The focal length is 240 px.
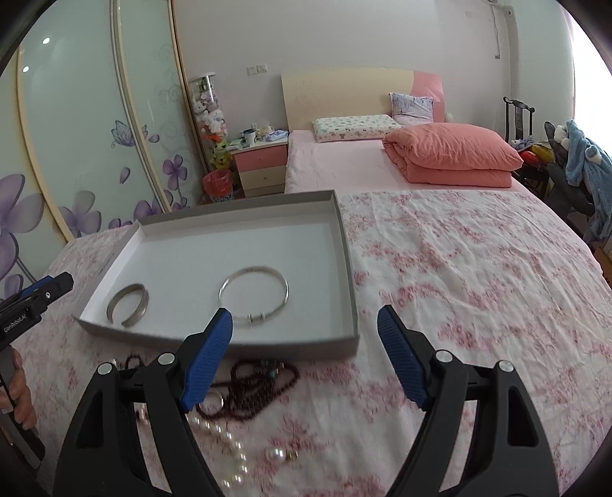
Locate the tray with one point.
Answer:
(345, 269)

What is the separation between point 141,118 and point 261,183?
3.716 feet

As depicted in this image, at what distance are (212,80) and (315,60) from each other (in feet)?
2.954

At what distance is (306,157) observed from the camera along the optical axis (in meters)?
1.378

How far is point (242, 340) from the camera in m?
0.185

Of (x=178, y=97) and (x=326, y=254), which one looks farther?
(x=178, y=97)

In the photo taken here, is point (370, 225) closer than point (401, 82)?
Yes

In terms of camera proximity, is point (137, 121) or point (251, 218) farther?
point (137, 121)

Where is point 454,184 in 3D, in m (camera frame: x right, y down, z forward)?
(0.712, -0.303, 0.934)

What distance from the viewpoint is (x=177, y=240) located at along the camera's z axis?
12.29 inches

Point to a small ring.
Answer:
(212, 401)

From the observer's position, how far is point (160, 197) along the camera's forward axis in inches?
55.02

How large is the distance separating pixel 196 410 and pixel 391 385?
0.147 meters

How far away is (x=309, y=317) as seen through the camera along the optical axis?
7.70 inches

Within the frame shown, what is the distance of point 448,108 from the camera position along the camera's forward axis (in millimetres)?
1747

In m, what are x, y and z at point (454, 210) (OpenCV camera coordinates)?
(0.217, -0.056, 0.292)

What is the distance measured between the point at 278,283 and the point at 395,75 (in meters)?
2.197

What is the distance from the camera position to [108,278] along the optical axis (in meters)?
0.250

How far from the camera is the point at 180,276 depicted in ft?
0.832
